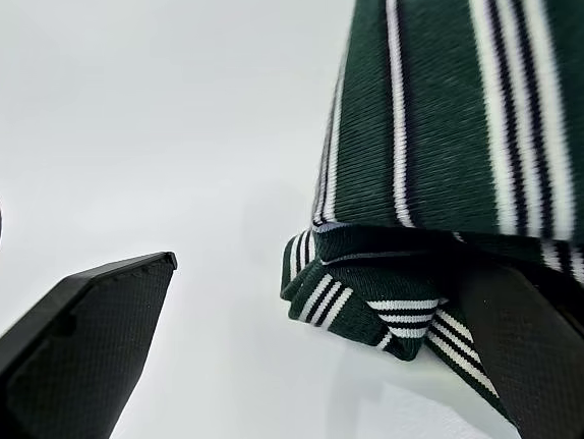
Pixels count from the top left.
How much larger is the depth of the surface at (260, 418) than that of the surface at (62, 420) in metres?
0.078 m
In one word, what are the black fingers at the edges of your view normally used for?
Gripping
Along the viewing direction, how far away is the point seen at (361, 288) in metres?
0.096 m
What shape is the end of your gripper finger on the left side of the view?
It is a flat-sided, angular wedge with a straight top edge.
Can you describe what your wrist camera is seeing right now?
I see a dark green knitted fabric item with white and black stripes, lying folded and bunched on a plain white surface. My two black gripper fingers reach in from the lower left and lower right, and the right one is up against the fabric. The rest of the surface in view looks mostly bare.
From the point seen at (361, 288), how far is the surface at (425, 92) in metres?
0.056 m
